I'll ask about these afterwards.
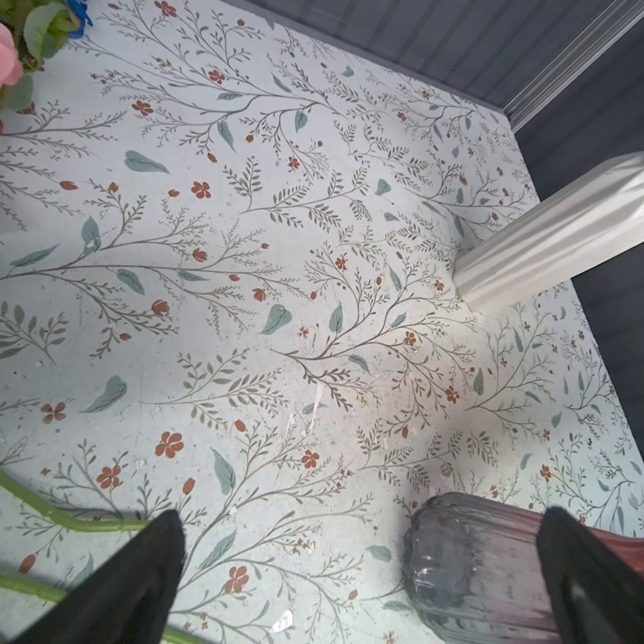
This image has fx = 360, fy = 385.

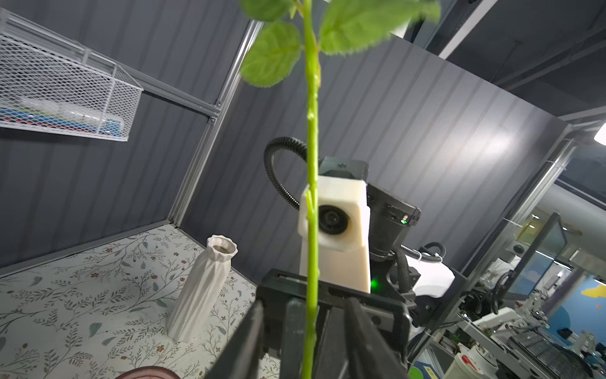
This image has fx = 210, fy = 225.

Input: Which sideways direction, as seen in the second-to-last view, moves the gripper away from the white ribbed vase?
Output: left
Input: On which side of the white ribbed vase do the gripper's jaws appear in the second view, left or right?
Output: right
